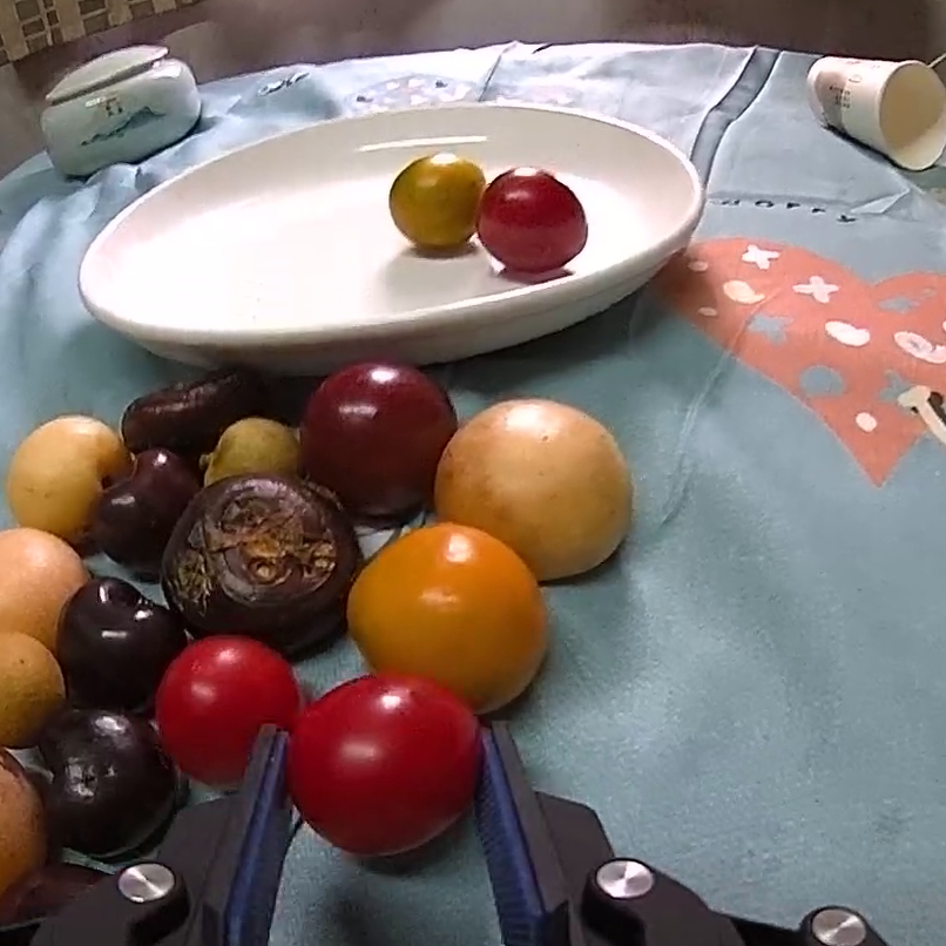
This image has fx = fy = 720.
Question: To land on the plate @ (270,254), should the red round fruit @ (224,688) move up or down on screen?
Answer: up

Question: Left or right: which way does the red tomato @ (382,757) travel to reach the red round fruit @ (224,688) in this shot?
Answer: left

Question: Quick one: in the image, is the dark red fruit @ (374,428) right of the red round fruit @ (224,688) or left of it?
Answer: right

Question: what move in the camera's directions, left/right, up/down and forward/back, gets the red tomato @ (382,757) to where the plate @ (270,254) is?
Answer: 5.2 cm left; 16.7 cm up; 19.1 cm forward

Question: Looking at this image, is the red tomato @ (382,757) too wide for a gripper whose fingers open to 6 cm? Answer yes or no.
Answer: no

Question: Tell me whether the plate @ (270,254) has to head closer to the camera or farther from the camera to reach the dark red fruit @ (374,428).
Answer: closer

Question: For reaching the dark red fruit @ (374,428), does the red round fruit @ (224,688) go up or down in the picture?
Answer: up

